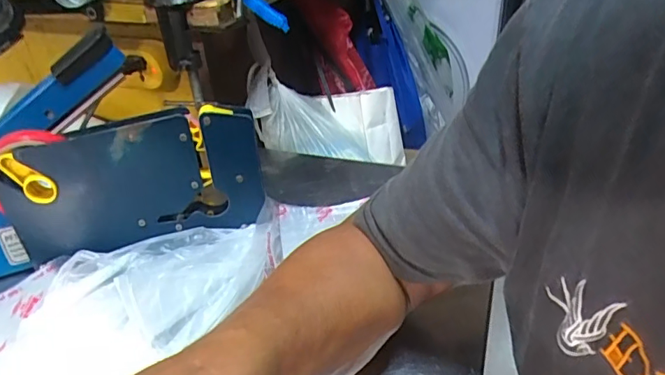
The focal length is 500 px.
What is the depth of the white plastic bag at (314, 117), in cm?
70.0
